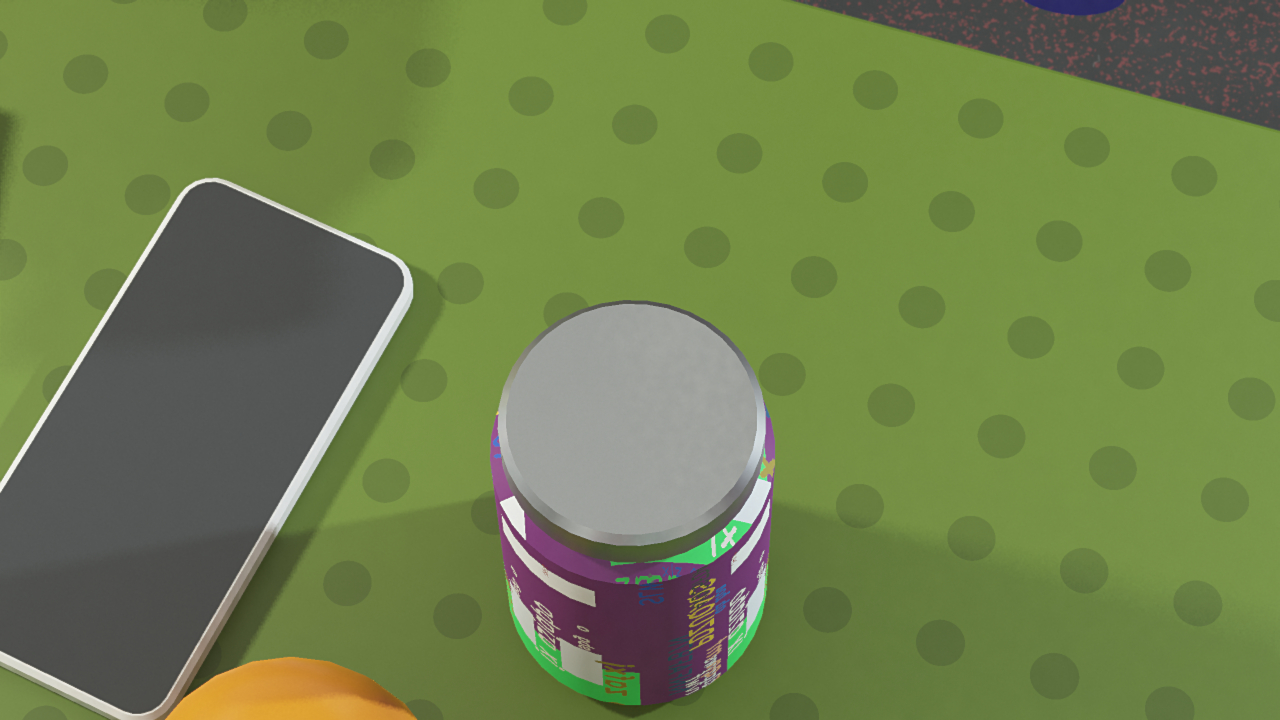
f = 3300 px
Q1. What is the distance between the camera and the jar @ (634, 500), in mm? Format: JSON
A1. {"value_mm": 769}

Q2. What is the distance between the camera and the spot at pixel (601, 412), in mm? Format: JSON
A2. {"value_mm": 778}

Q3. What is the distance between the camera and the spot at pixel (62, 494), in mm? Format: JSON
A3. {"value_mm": 887}

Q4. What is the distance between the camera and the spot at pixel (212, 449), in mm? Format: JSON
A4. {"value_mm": 892}

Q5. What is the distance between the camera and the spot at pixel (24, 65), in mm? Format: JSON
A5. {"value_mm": 952}

